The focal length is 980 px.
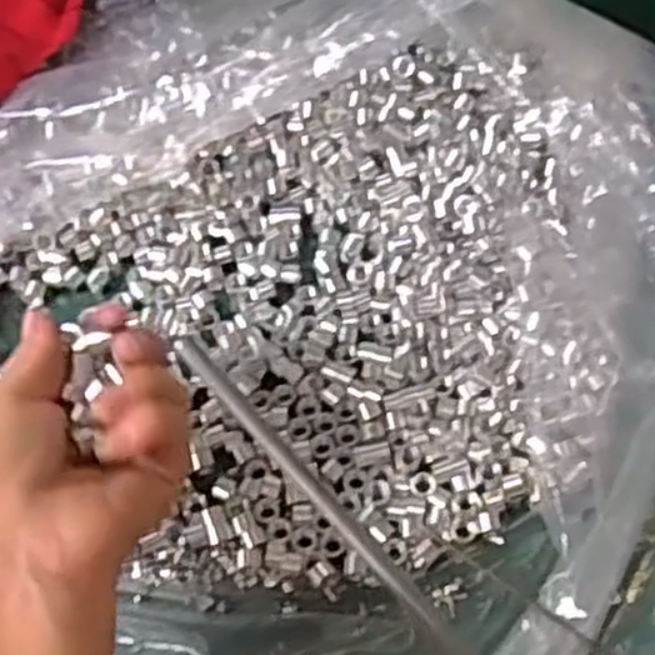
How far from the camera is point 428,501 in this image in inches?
17.61

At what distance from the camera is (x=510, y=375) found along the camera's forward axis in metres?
0.47

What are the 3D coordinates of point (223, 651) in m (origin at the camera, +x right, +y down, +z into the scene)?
(-0.044, 0.138, 0.416)

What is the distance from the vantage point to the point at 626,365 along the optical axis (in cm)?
46.2

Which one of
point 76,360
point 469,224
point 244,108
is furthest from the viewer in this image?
point 244,108

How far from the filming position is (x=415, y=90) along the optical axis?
0.53 metres

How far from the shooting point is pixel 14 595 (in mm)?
327

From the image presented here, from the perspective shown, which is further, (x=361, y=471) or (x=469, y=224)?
(x=469, y=224)

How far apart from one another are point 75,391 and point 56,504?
0.07 metres

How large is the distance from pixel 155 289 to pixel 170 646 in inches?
7.36

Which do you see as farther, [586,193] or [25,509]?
[586,193]

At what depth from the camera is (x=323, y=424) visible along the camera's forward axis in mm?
474

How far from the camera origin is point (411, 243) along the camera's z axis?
1.674ft

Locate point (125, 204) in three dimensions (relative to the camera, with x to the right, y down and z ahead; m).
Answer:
(-0.111, -0.068, 0.542)

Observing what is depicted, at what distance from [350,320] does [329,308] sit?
13mm

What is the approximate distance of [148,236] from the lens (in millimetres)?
536

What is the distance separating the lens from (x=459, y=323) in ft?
1.60

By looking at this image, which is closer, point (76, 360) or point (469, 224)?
point (76, 360)

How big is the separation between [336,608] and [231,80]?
30.2 centimetres

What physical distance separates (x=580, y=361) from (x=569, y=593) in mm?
112

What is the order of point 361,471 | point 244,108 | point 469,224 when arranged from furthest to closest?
point 244,108 > point 469,224 > point 361,471

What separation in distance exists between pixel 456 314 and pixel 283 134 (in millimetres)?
150

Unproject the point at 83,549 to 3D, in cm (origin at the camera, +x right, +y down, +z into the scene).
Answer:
(-8.5, 7.7, 34.1)
